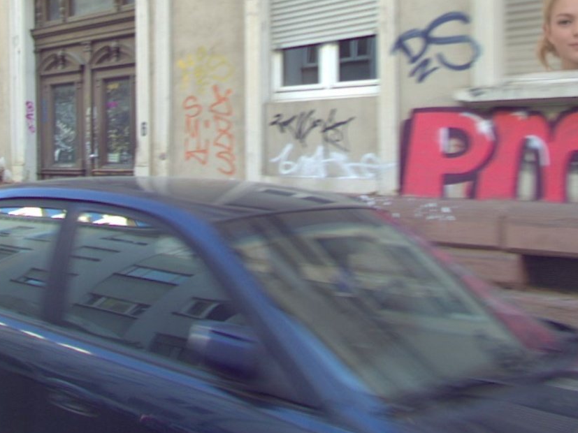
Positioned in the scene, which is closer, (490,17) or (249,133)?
(490,17)

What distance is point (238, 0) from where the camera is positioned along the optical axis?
265 inches

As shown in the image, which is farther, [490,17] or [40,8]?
[40,8]

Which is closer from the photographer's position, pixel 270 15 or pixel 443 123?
pixel 443 123

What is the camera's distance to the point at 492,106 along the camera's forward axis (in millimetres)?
5585

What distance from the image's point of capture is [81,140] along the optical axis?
8355 millimetres

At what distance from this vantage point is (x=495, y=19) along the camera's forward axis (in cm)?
546

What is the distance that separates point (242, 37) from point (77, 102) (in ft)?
9.12

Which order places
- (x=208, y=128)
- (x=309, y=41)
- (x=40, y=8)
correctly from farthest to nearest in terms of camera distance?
(x=40, y=8), (x=208, y=128), (x=309, y=41)

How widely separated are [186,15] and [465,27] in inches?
115

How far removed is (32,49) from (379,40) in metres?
4.71

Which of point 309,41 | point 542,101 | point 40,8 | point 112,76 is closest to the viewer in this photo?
point 542,101

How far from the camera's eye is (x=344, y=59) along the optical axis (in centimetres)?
650

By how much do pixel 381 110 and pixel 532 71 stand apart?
1.17 meters

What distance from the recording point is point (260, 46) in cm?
660

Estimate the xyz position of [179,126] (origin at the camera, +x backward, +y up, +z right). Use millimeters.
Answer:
(-7259, 924, -1151)

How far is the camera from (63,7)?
911 centimetres

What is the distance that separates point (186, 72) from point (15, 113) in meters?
2.95

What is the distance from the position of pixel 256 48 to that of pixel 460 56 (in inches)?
76.4

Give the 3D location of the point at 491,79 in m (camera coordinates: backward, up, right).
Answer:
(-5.53, 1.02, 1.52)

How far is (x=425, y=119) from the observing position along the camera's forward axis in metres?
5.83

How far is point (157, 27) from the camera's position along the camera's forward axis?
7.29 m

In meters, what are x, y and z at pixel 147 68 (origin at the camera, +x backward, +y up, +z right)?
(-7.41, 1.57, -1.55)
